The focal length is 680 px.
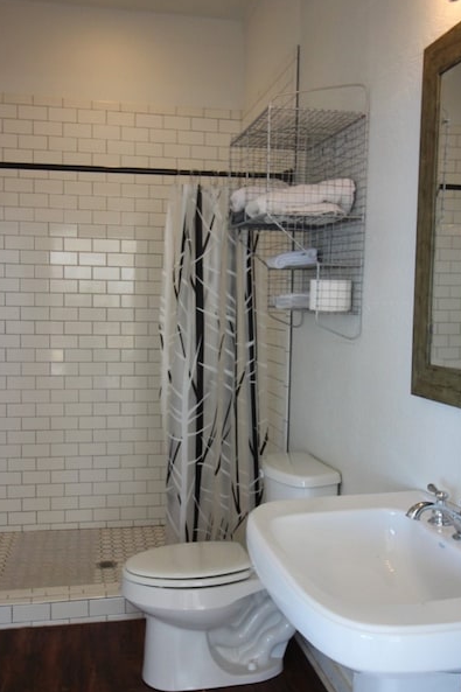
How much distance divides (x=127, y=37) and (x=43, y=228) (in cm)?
112

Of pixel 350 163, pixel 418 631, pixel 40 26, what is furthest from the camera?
pixel 40 26

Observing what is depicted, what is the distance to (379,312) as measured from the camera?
79.6 inches

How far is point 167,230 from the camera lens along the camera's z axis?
284 centimetres

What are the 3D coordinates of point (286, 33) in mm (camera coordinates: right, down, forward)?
(247, -1377, 3014)

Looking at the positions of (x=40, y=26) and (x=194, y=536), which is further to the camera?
(x=40, y=26)

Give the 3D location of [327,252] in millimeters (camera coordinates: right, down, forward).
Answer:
(345, -331, 2417)

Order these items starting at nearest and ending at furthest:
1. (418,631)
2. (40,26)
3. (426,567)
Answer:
(418,631) < (426,567) < (40,26)

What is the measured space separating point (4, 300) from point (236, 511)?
171cm

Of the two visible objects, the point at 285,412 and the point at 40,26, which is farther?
the point at 40,26

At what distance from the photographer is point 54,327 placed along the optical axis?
12.2 feet

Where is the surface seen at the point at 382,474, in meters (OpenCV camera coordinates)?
(0.45, 0.38, 1.99)

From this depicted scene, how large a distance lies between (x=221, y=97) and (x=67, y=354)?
1663mm

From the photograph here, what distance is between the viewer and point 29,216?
3652 millimetres

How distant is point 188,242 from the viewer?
2.83 meters

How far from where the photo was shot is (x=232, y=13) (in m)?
3.68

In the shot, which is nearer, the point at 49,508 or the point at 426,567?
the point at 426,567

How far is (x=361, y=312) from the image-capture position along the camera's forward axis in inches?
85.0

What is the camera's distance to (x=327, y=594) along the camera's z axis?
114 centimetres

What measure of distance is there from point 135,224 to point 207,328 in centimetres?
114

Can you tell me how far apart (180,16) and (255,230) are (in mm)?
1641

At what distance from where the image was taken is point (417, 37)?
70.8 inches

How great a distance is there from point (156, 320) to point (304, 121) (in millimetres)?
1652
